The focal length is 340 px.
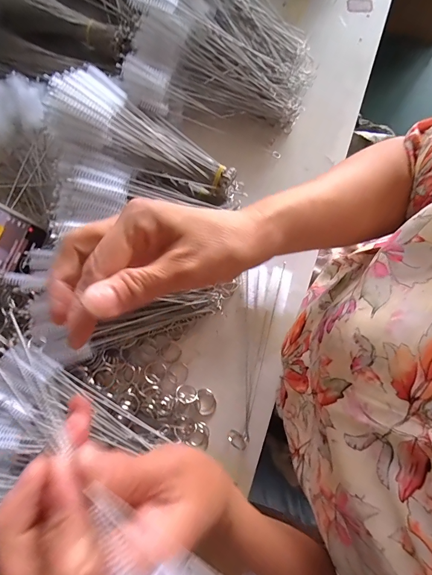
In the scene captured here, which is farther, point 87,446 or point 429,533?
point 429,533

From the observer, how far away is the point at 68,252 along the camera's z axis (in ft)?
0.64

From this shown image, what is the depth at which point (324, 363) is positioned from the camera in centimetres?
25.3

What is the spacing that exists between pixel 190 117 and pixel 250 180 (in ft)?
0.35

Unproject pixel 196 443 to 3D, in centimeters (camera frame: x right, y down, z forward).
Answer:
(-2.2, 17.2, 37.4)

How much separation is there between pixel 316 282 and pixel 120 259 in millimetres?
253

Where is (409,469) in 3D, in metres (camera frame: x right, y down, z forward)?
(0.112, 0.105, 0.195)

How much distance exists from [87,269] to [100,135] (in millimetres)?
226

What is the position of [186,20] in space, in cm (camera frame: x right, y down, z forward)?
(-3.4, -30.8, 39.0)

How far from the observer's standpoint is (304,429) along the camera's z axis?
0.32 meters

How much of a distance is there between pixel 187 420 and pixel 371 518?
0.708ft

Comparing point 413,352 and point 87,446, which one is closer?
point 87,446

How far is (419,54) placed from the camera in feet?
3.95

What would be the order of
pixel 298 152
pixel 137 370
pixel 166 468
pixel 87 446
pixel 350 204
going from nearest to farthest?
pixel 87 446 → pixel 166 468 → pixel 350 204 → pixel 137 370 → pixel 298 152

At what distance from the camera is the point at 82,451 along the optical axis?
0.466 feet

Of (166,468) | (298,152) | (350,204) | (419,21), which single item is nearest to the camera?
(166,468)

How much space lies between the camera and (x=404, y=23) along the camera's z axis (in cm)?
130.1

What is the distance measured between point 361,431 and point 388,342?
6.4 cm

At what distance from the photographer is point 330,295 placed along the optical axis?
0.32m

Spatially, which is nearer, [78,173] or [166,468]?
[166,468]

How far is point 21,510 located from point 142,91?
411 millimetres

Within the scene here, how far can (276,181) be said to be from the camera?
17.48 inches

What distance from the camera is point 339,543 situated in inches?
9.05
